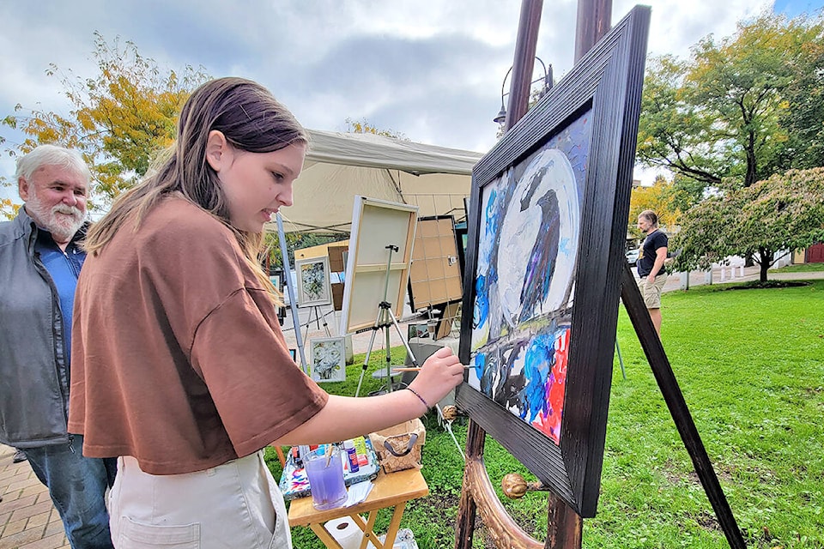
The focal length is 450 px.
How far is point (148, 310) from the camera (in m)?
0.718
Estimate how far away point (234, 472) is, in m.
0.826
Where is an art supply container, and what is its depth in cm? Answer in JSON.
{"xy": [325, 477], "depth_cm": 140.5}
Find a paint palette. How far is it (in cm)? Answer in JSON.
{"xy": [301, 482], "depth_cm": 153.9}
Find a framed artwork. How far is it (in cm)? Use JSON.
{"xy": [553, 268], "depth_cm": 86.7}
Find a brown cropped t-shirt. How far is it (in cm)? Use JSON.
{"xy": [179, 349], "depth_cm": 74.5}
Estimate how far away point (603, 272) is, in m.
0.711
